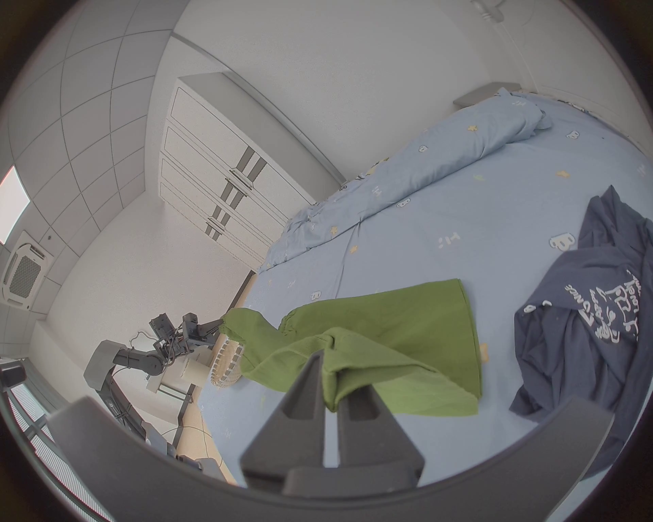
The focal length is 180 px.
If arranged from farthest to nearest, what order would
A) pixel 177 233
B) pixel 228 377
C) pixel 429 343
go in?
1. pixel 177 233
2. pixel 228 377
3. pixel 429 343

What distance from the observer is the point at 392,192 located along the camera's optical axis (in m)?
0.545

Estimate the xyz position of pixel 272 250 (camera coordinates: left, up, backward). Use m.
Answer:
(0.350, 0.073, -1.143)

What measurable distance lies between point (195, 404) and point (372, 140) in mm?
4218

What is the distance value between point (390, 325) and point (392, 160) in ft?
2.022

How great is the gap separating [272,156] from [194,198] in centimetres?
114.6

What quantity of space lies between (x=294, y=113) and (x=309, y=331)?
65.12 inches

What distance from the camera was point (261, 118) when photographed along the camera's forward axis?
3.691 feet

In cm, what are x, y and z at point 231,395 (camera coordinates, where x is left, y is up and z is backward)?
(34.4, -48.5, -50.0)

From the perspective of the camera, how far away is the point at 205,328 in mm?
388

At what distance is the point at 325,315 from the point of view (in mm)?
425

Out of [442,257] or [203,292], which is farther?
[203,292]

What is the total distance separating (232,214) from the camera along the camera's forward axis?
1612 millimetres

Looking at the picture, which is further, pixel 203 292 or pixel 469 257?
pixel 203 292

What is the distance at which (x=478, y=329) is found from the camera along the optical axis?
0.189 metres

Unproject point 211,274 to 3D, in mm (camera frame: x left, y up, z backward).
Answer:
(2240, -249, -3084)

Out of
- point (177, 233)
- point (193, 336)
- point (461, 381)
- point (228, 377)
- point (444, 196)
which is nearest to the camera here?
point (461, 381)

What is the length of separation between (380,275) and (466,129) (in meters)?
0.534

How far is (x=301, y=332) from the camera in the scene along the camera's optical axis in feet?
1.519

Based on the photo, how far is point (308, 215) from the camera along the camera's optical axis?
111.0 centimetres

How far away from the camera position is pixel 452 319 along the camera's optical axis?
0.219 meters

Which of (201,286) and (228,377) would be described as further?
(201,286)

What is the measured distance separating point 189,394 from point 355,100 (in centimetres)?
448.8
